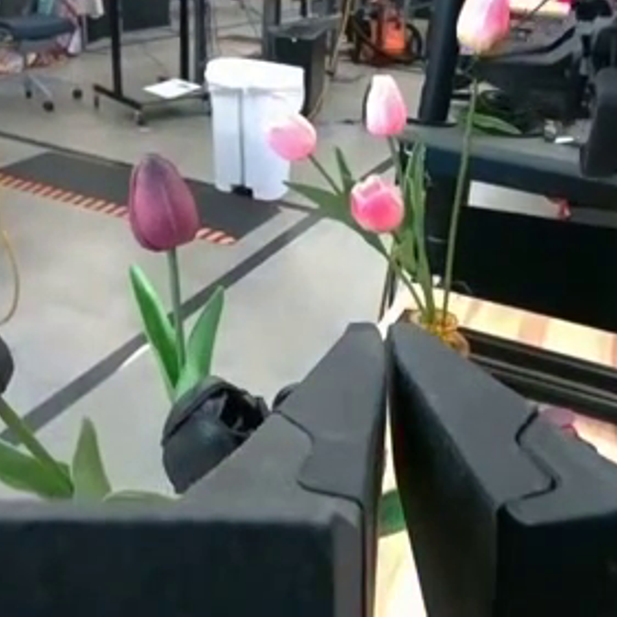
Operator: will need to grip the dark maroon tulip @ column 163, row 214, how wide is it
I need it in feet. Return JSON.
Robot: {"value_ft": 0.1}
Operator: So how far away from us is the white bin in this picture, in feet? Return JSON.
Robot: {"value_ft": 10.7}
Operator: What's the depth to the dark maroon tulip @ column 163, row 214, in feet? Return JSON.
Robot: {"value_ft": 1.1}
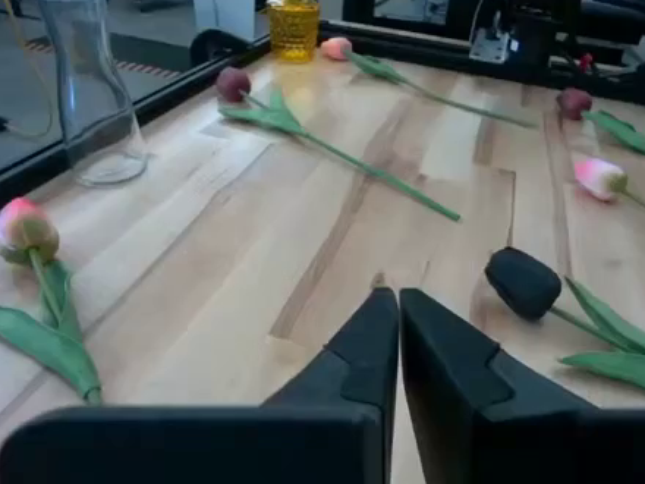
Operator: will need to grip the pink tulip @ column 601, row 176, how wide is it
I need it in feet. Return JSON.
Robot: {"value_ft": 0.1}
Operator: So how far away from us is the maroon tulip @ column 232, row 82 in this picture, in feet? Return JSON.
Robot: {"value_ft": 1.7}
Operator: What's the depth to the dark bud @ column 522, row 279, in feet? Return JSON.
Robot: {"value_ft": 0.9}
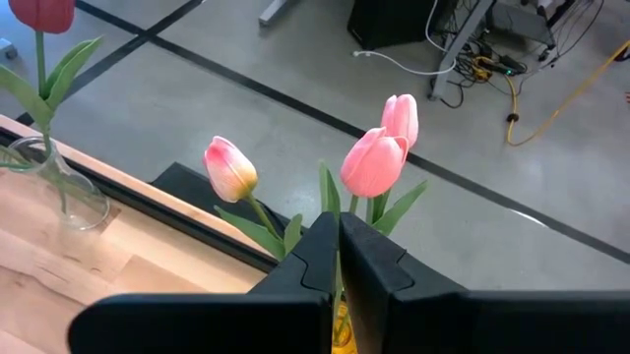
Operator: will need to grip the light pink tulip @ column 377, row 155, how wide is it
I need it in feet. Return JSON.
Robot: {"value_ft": 0.1}
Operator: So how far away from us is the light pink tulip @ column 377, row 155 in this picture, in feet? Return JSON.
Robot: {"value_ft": 0.6}
